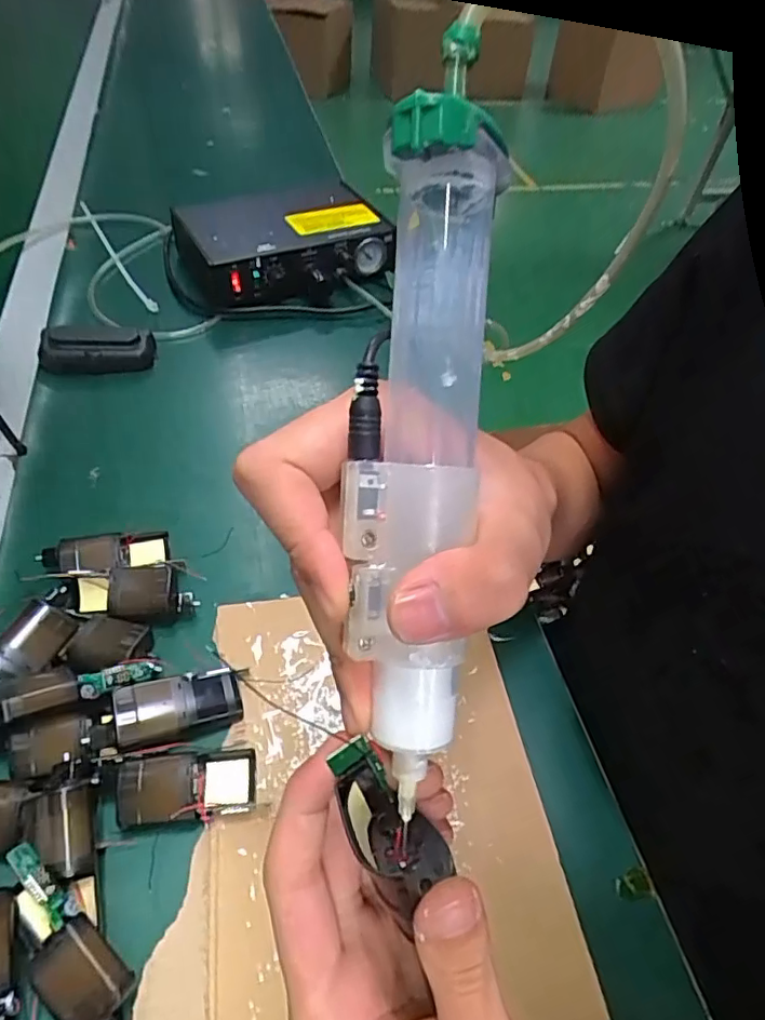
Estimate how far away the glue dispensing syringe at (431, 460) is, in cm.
16.1
